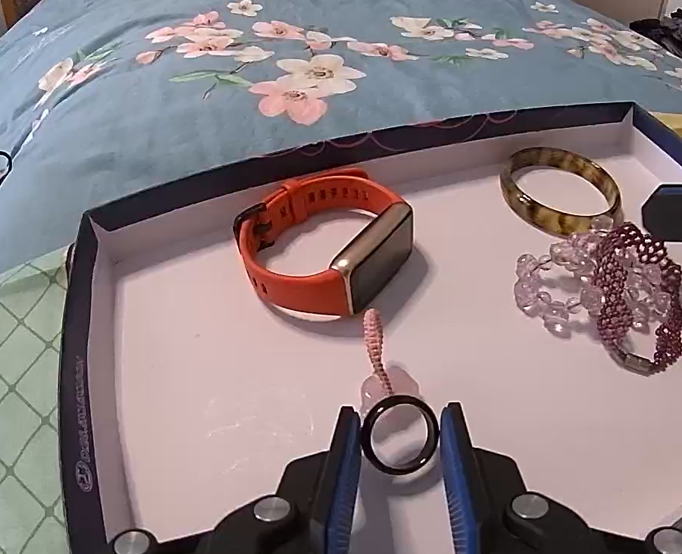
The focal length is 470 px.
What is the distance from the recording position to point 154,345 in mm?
166

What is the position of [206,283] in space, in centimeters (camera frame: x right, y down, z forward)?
(-5.5, 0.2, 18.5)

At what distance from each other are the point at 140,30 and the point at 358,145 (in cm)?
59.8

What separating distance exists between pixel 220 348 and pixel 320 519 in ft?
0.311

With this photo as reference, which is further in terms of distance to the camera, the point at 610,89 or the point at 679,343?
the point at 610,89

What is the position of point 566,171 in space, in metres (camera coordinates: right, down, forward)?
(0.120, -0.059, 0.227)

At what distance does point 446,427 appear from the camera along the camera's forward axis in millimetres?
109

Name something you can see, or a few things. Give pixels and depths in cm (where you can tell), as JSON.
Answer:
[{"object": "purple woven bracelet", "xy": [612, 283]}, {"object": "clear bead bracelet", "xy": [544, 290]}, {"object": "white tray", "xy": [212, 389], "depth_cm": 15.3}, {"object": "pink charm", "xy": [379, 358], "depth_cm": 14.4}, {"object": "black ring", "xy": [367, 446]}, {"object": "brown bangle", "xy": [552, 218]}]

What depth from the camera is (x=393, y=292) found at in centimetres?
17.6

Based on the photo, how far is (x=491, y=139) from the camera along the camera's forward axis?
8.57 inches

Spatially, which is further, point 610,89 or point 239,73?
point 610,89

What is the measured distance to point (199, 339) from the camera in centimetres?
16.7

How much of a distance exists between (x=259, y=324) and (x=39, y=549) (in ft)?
0.388

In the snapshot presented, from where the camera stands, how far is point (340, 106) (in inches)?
16.30

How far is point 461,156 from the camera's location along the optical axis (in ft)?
0.711

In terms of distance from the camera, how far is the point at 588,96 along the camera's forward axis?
18.51 inches

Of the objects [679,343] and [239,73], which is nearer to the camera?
[679,343]

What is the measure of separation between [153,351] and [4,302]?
0.100 metres
